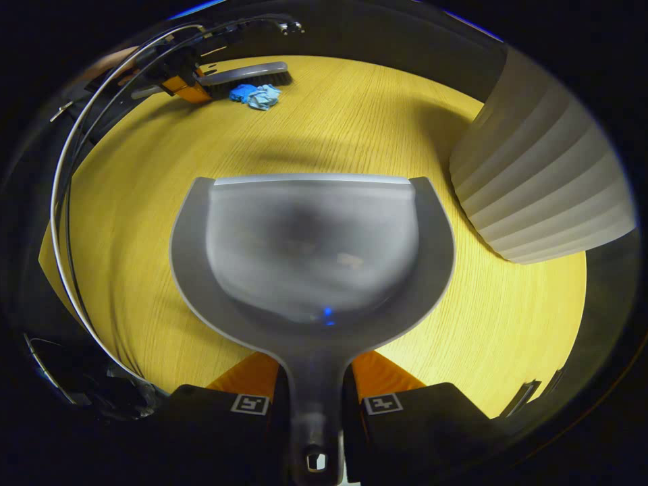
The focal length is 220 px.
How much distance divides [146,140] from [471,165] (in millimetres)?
454

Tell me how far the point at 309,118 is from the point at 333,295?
0.788 feet

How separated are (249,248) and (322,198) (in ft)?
0.249

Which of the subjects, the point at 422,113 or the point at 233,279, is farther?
the point at 422,113

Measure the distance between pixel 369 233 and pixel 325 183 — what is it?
59 millimetres

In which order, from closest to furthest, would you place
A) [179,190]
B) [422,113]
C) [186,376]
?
[186,376]
[179,190]
[422,113]

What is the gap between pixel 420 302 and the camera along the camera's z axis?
0.134 m

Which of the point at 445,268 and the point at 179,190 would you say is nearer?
the point at 445,268

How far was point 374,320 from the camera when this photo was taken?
0.143 m

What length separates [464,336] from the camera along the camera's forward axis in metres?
0.153

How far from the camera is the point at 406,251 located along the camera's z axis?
16.8 cm

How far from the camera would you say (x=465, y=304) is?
0.163 meters

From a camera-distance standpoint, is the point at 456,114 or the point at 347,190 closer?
the point at 347,190

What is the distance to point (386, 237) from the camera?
17.2 centimetres

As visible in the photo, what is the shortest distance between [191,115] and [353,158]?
0.921 ft

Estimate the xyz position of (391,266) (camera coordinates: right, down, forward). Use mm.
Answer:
(54, 21, 166)

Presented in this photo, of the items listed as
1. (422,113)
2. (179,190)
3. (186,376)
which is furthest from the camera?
(422,113)

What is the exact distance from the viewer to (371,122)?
23.6cm

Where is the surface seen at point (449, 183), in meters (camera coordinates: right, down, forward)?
(0.142, -0.077, 0.207)

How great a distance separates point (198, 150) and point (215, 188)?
10.6 centimetres

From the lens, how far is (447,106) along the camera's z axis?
276 mm

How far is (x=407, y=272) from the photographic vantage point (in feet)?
0.535

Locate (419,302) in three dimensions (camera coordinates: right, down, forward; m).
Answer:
(0.067, 0.046, 0.134)
